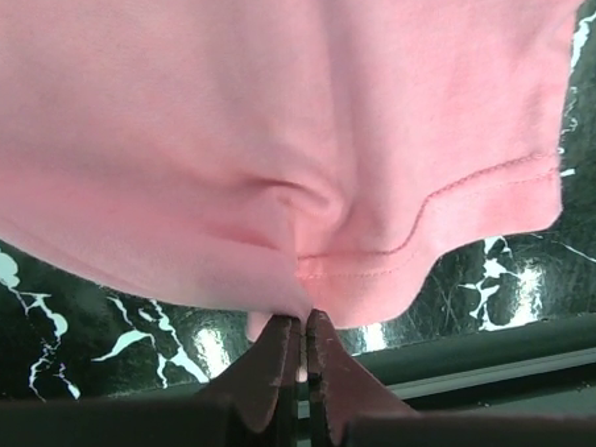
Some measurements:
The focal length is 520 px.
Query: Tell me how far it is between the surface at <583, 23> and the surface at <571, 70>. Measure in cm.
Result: About 1.3 cm.
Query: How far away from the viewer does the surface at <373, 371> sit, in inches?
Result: About 7.9 in.
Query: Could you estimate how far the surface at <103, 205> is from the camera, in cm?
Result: About 14.7 cm.
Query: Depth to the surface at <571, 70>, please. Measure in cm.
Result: About 14.9 cm.
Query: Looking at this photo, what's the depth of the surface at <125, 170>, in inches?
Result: About 5.7 in.
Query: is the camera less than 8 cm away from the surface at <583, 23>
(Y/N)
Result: N.
